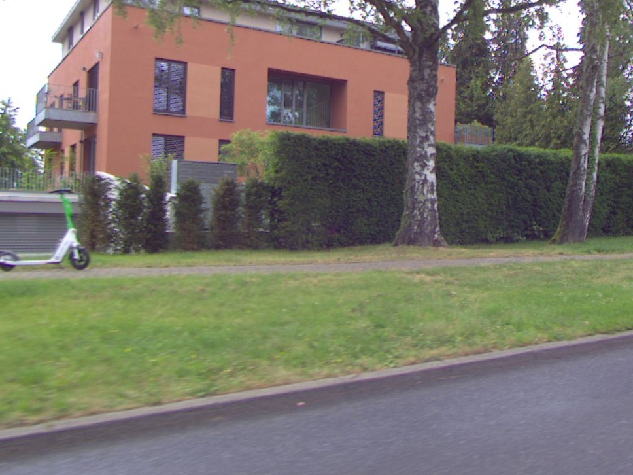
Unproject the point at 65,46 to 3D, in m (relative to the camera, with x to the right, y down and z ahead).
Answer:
(-14.11, -10.28, 36.13)

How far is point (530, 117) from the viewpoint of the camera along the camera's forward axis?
39750 mm

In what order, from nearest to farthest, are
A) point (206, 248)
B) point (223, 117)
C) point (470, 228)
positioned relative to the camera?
point (206, 248) → point (470, 228) → point (223, 117)

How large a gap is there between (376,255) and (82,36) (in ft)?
76.3

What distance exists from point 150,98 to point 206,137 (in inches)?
106

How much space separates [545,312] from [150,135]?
2198 centimetres

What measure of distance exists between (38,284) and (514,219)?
47.2 feet

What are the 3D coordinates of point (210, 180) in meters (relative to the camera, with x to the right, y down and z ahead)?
(-2.86, -1.47, 17.44)

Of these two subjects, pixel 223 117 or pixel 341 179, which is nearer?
pixel 341 179

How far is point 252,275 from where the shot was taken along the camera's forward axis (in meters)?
8.37

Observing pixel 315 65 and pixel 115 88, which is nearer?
pixel 115 88

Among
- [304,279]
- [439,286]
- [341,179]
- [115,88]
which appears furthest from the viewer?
[115,88]

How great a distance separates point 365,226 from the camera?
15956 millimetres

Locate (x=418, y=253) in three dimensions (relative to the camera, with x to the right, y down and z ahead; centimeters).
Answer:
(188, 28, 1185)

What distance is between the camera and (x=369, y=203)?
52.2 ft

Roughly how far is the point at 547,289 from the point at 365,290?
2.26 metres

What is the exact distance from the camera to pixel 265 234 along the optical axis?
605 inches

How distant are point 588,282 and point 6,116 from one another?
4766 cm

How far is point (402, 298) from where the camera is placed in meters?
7.34

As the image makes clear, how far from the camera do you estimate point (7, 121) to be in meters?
48.0

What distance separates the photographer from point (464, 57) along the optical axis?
4743 cm

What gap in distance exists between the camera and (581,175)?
1676 centimetres

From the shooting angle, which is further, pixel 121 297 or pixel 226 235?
pixel 226 235
